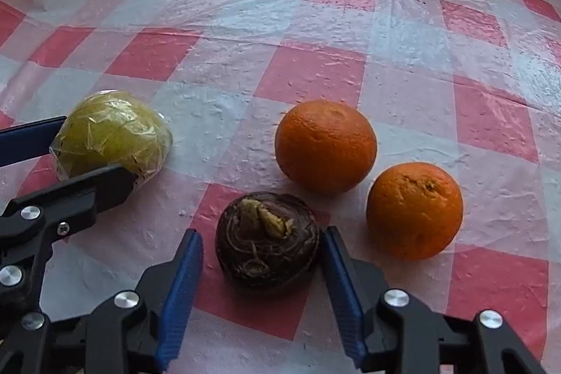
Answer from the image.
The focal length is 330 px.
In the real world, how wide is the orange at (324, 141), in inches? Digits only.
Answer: 1.6
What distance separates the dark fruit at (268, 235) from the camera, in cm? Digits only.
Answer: 10.8
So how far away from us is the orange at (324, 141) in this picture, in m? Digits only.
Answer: 0.119
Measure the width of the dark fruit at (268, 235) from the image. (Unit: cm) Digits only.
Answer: 3.7
